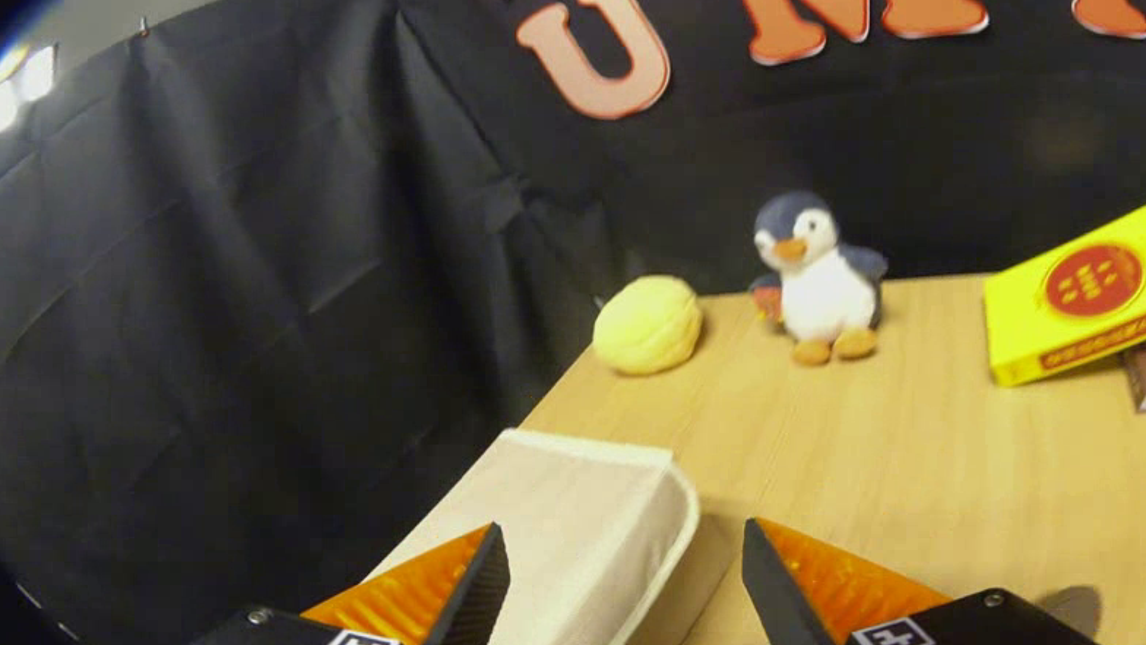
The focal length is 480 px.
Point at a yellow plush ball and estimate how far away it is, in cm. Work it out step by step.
Location: (645, 323)
Opposite edges: (605, 304), (694, 348)
Size in the image = sqrt((694 - 605)^2 + (348 - 304)^2) = 99 px
Real size: about 14.7 cm
Depth = focal length * real size / size in the image = 480 * 14.7 / 99 = 71.3 cm
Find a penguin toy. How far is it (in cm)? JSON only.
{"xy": [822, 280], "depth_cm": 52.6}
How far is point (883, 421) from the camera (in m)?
0.43
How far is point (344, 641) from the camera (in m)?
0.06
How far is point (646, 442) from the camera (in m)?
0.58
